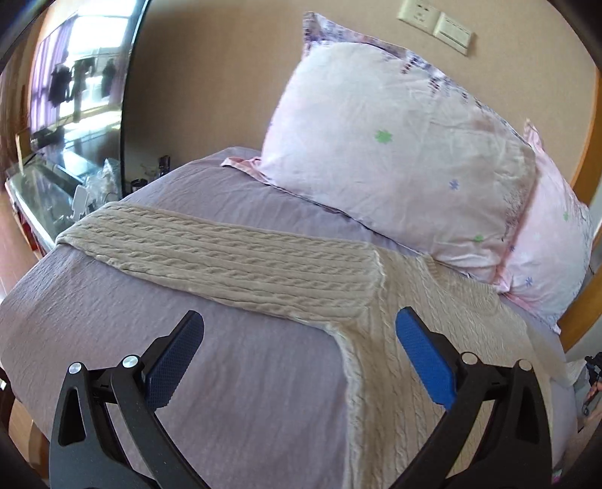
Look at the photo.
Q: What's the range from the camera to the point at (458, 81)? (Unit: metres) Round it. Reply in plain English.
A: Approximately 0.32 m.
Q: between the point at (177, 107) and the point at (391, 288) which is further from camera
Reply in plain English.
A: Looks like the point at (177, 107).
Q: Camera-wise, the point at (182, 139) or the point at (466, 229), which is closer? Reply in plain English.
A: The point at (466, 229) is closest.
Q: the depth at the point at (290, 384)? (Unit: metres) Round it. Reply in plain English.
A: Around 0.15 m.
